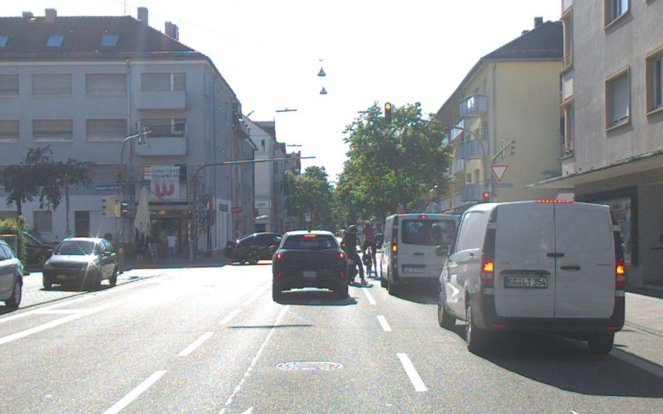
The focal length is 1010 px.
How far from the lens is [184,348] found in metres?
13.3

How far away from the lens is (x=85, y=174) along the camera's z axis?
61.5 meters

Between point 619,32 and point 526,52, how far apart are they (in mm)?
38970

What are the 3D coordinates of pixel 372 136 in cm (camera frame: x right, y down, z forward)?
(297, -487, 7355)

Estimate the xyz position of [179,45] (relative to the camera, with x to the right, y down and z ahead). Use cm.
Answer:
(-1008, -1016, 6712)

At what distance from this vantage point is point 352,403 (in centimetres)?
881

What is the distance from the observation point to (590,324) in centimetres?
1208

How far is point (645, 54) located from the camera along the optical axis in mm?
25037

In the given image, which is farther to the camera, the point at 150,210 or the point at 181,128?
the point at 181,128

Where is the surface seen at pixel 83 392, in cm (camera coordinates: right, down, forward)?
(-239, 170, 971)

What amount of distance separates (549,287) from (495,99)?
5461cm

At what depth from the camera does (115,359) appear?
41.0ft

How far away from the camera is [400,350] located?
13.0 metres

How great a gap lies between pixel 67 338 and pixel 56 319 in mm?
3593

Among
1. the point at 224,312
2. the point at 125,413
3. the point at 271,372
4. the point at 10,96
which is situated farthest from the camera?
the point at 10,96

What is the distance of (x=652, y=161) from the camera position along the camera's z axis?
76.1ft

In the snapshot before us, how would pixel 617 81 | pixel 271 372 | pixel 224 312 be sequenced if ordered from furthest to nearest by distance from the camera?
1. pixel 617 81
2. pixel 224 312
3. pixel 271 372

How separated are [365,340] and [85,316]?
24.2ft

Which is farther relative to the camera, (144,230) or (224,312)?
(144,230)

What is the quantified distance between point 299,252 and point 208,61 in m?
44.3

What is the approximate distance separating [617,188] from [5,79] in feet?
159

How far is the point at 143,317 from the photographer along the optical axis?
18.9m
